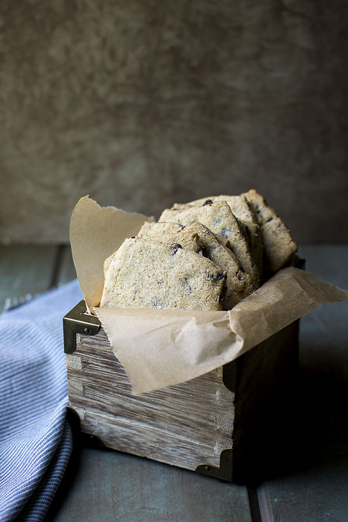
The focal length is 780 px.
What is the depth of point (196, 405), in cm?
52.4
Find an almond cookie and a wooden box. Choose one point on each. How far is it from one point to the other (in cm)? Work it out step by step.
Almond cookie: pixel (162, 277), depth ≈ 52.9 cm
Wooden box: pixel (182, 410), depth ≈ 53.0 cm
Gap across the image ≈ 9.1 cm
Depth gap = 53.0 - 52.9 = 0.1 cm
Distance = √(gap across the image² + depth gap²) = √(9.1² + 0.1²) = 9.1 cm
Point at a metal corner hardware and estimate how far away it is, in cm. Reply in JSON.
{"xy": [78, 325], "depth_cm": 53.3}
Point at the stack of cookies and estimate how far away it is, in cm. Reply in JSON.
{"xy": [199, 255], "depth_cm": 52.5}
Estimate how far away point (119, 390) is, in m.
0.54
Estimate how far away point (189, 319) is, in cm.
48.8
